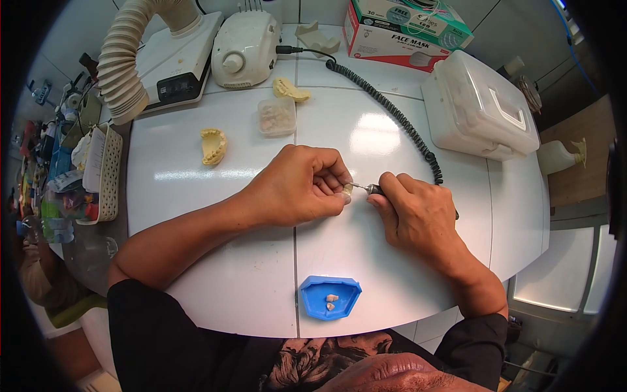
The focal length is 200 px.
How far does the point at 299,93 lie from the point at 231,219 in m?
0.205

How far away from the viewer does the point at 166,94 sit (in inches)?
9.01

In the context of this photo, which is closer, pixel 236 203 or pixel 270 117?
pixel 236 203

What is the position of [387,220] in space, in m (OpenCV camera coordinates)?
(0.091, 0.039, 0.241)

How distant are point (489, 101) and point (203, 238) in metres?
0.418

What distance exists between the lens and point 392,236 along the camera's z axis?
23.8 cm

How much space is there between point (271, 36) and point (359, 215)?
31.2cm

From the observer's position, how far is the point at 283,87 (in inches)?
10.93

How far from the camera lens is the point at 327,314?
0.818ft

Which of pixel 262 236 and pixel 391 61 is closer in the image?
pixel 262 236

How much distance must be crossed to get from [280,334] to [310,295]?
3.47 inches

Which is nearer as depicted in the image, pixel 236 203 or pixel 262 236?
pixel 236 203

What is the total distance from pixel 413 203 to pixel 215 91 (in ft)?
1.164

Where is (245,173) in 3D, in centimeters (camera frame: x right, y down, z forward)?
(-10.0, -2.3, 27.1)

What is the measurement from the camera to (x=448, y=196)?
0.224 metres

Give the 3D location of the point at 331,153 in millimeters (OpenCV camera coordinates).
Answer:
(19, -42, 230)

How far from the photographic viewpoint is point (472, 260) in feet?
0.703

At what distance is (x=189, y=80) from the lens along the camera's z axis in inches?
8.83

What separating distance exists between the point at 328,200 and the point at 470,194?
1.054 ft

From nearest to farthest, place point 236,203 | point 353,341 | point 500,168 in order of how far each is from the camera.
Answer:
1. point 236,203
2. point 353,341
3. point 500,168

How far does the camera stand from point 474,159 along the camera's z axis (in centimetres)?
32.0

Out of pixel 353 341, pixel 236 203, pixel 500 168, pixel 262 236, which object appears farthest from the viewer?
pixel 500 168

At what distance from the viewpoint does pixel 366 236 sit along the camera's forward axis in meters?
0.270
